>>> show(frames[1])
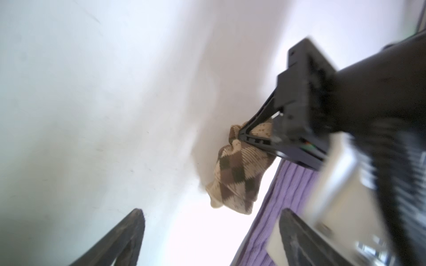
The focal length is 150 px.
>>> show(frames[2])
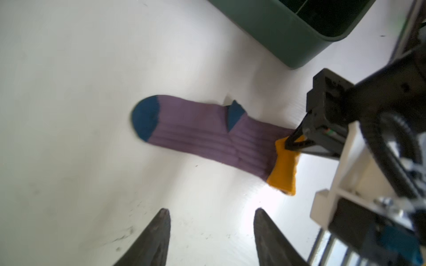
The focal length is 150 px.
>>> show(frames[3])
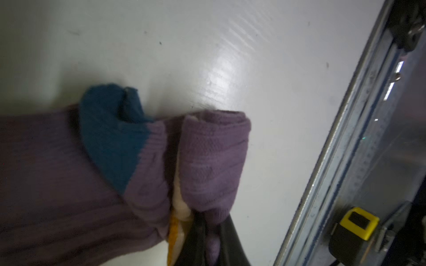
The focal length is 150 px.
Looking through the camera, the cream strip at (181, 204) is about eighty millimetres away.
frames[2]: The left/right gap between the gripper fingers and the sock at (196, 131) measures twenty-five millimetres left.
